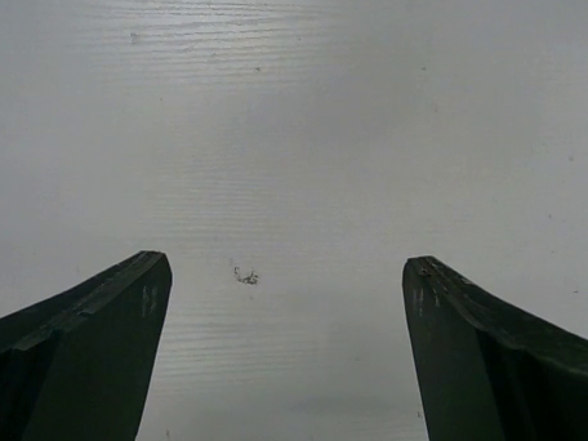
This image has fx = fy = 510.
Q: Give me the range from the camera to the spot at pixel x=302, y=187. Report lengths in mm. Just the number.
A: 312
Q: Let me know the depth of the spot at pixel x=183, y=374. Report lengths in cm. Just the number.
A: 32.4
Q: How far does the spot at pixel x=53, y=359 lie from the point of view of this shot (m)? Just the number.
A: 0.080
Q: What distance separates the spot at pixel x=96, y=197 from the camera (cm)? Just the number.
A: 30.9
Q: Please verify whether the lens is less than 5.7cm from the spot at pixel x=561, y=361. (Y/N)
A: N
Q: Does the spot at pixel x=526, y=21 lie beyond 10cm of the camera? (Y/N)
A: Y
